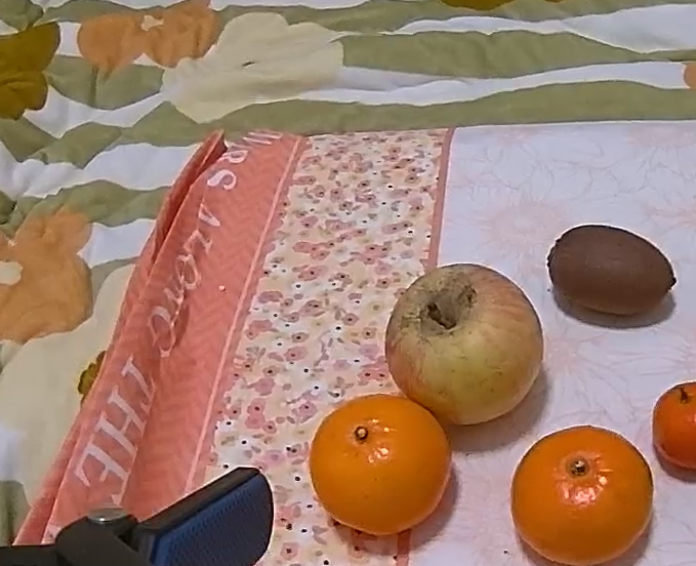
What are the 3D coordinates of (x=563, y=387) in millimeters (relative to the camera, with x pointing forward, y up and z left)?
(360, -51, -104)

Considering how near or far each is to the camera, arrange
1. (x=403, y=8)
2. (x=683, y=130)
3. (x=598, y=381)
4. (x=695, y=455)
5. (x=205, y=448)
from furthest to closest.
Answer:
(x=403, y=8) > (x=683, y=130) > (x=205, y=448) > (x=598, y=381) > (x=695, y=455)

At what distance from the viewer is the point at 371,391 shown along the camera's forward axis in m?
0.387

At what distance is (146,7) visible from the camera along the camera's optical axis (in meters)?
1.172

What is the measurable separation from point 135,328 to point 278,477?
109 mm

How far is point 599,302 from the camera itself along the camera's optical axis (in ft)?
1.220

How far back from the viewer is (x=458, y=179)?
0.487 meters

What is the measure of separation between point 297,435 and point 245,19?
859mm

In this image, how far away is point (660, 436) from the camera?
12.10 inches

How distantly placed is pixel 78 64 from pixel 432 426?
96.0cm

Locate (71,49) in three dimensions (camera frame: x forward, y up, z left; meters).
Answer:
(1.081, 0.348, 0.436)

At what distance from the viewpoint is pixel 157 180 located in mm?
929

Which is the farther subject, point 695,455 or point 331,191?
point 331,191

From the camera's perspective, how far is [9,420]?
0.688 metres

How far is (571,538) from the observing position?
0.906 ft

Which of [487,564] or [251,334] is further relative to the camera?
[251,334]

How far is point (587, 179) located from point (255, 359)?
0.231 meters

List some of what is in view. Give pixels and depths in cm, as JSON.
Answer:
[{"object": "apple", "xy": [465, 345], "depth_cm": 32.1}, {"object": "kiwi", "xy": [612, 271], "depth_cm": 36.6}]
